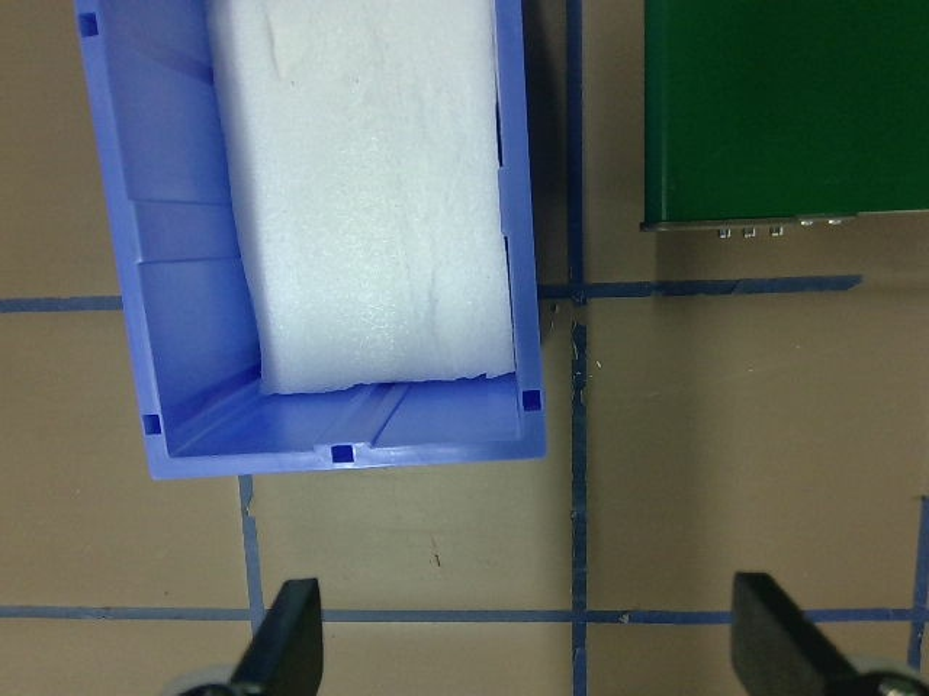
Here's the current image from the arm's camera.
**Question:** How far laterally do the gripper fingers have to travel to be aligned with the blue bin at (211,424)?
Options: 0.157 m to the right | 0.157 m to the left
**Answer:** 0.157 m to the left

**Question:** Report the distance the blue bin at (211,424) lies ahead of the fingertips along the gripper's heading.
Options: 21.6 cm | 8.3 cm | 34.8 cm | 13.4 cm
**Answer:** 21.6 cm

